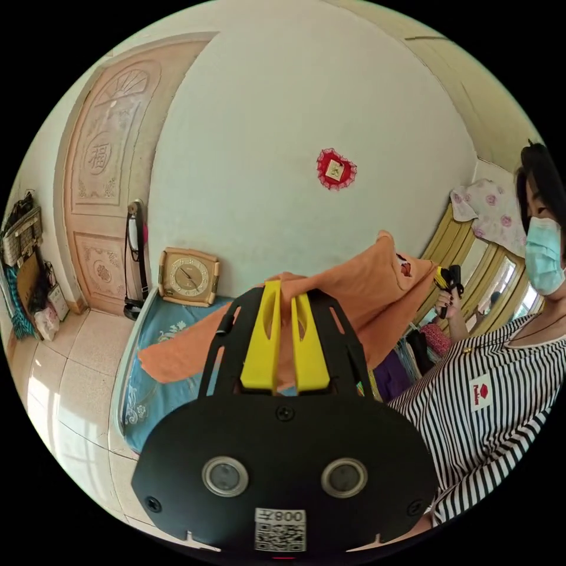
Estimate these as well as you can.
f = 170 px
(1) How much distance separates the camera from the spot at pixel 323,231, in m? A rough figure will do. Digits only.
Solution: 1.22
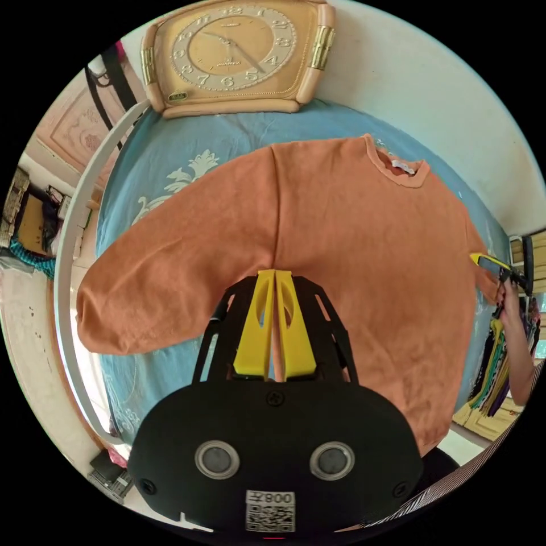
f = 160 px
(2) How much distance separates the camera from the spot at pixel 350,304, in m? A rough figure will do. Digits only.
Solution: 0.24
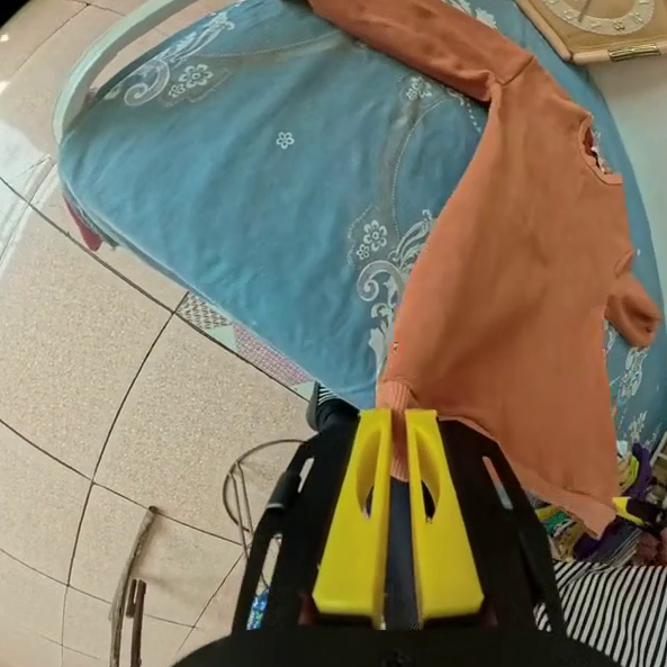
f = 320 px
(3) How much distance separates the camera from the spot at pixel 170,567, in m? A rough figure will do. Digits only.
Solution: 1.10
